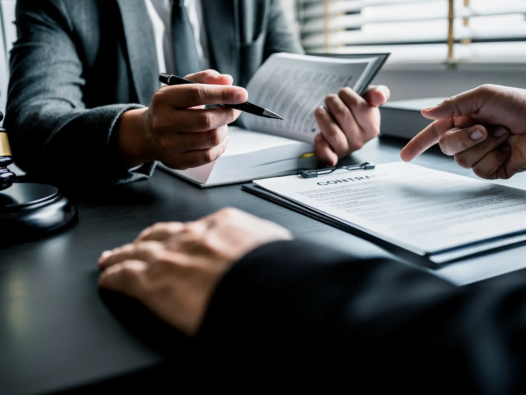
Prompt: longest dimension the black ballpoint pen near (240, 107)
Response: 129 millimeters end to end.

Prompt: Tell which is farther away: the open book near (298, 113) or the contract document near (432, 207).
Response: The open book, it's more distant.

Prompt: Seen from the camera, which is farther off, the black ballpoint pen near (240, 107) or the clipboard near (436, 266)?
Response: My answer is the black ballpoint pen.

